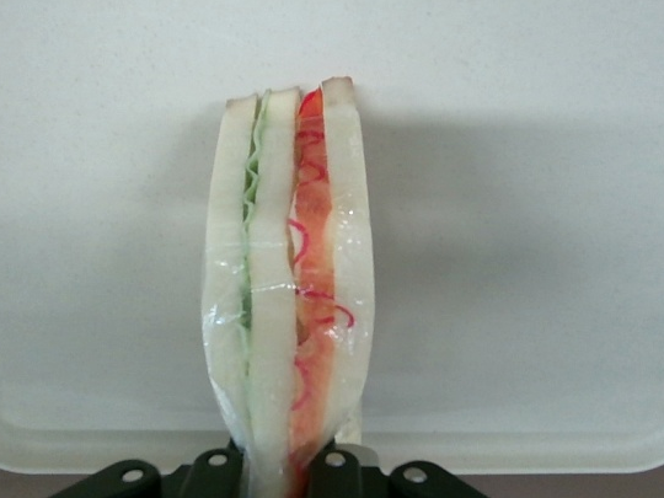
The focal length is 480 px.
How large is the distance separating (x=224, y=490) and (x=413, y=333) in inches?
5.23

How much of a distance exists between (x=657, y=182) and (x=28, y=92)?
24.8 cm

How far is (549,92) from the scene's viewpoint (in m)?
0.182

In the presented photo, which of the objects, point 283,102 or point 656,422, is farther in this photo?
point 656,422

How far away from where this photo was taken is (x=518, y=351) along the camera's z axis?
0.740ft

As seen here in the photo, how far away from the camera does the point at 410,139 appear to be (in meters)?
0.187

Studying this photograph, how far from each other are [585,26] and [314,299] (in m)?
0.142

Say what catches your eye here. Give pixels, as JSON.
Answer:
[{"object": "clear-wrapped triangular sandwich", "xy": [285, 300]}]

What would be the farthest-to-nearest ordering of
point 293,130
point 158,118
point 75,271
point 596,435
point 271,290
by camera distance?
1. point 596,435
2. point 75,271
3. point 158,118
4. point 293,130
5. point 271,290

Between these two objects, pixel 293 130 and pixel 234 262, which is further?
pixel 293 130

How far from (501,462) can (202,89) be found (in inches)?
8.86

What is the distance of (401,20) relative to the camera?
0.564 feet

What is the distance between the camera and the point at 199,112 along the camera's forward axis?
0.596 feet

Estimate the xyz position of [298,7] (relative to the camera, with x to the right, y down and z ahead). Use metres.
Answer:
(-0.012, -0.084, 0.170)

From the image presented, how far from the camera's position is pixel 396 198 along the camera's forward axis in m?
0.196

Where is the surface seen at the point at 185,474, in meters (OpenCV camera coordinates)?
(-0.035, 0.054, 0.112)

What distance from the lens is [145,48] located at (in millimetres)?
173

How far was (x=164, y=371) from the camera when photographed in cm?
22.6
